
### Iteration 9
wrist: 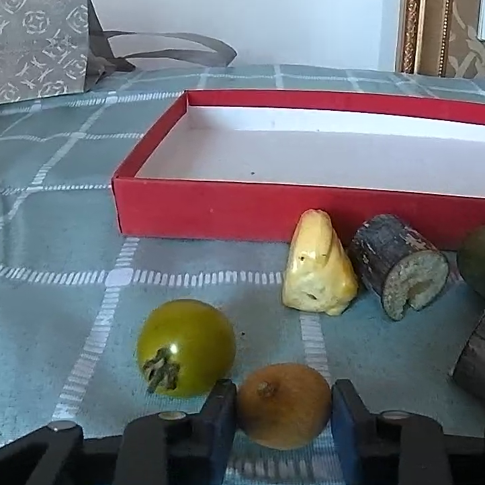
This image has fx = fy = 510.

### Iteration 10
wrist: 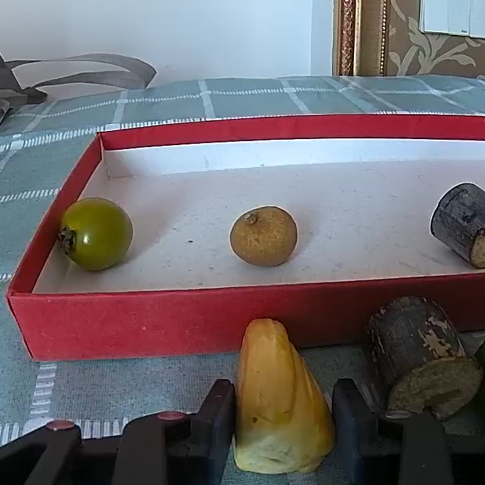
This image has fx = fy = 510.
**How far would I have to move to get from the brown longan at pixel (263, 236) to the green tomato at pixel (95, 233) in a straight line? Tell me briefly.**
Estimated: 77mm.


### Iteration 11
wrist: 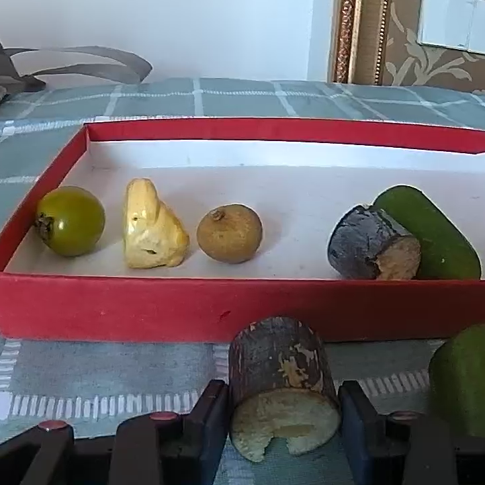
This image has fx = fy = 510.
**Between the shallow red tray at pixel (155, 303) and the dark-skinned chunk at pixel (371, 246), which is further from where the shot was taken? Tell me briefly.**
My answer is the dark-skinned chunk.

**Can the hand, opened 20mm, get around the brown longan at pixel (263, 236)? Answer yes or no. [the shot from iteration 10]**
No.

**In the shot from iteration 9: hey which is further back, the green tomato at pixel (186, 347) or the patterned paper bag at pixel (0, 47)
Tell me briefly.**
The patterned paper bag sits farther back.

